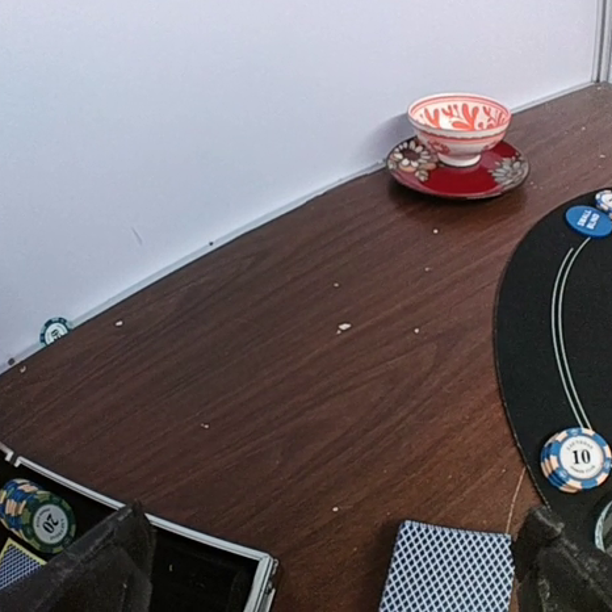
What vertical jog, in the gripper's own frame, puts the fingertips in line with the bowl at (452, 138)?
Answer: 0.075 metres up
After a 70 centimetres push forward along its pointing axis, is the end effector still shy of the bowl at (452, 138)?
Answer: nope
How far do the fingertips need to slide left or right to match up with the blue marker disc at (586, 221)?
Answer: 0.245 metres to the right
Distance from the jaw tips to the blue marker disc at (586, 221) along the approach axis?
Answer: 0.313 metres
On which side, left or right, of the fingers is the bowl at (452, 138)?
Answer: right
